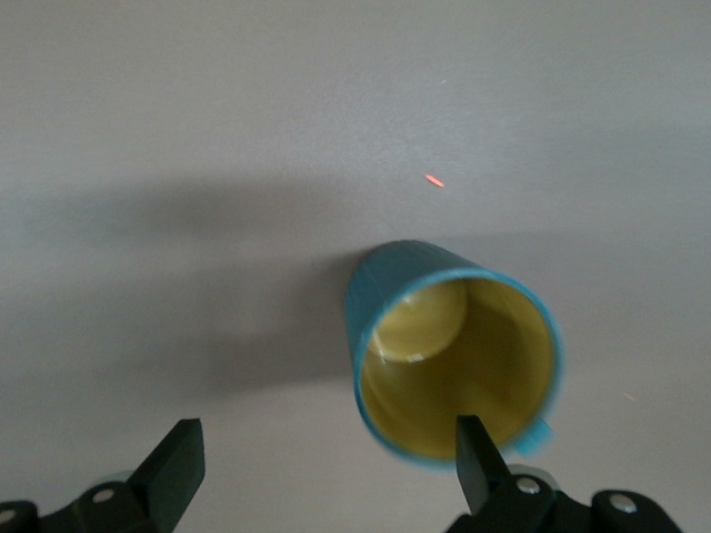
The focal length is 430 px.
From where the camera stands, is the point at (513, 492) or the point at (259, 460) closer?
=> Depth-wise, of the point at (513, 492) and the point at (259, 460), the nearer is the point at (513, 492).
Estimate how far from the lens the cup is. If something is missing from the image, reply None.
=> Relative to the camera, the cup sits at a depth of 246 mm.
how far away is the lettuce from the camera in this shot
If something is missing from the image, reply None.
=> None
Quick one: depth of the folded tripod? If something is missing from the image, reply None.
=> None
